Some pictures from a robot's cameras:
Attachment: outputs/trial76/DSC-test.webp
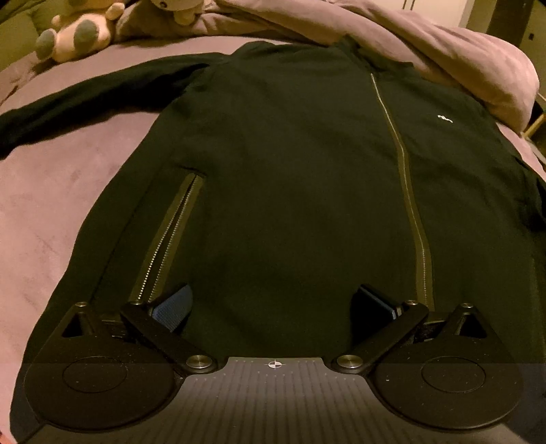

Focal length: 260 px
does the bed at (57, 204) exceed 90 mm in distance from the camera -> Yes
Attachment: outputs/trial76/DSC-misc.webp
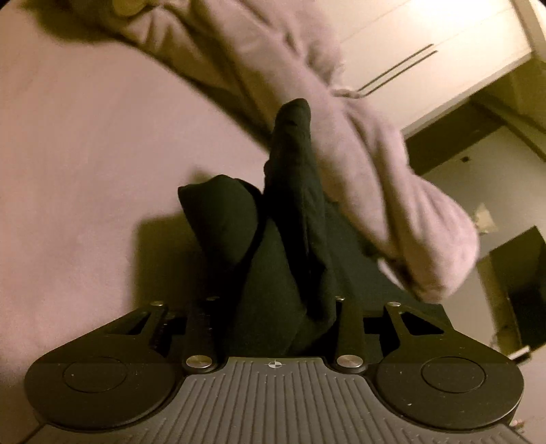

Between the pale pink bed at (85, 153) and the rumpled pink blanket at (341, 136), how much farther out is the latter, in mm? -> 235 mm
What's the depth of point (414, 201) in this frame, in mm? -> 500 mm
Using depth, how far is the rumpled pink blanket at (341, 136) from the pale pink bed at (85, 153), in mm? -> 383 mm
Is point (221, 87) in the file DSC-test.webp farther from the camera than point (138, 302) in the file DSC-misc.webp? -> Yes
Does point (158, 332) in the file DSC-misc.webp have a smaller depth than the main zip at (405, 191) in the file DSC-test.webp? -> Yes
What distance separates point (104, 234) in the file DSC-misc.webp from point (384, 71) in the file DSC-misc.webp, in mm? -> 1985 mm
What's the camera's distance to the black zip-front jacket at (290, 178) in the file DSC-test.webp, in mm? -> 187 mm
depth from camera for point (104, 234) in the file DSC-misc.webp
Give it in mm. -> 167 mm
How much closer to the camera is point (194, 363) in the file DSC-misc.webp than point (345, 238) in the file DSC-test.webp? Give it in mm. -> 103 mm
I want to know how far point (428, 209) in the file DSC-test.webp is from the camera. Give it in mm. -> 193 mm
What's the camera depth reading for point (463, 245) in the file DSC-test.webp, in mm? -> 174 mm
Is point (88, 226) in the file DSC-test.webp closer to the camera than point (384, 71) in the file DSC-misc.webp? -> Yes
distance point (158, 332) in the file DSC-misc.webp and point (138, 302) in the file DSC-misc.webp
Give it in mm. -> 114 mm
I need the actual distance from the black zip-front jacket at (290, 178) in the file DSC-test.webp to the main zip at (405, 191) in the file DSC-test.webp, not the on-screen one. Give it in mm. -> 105 mm
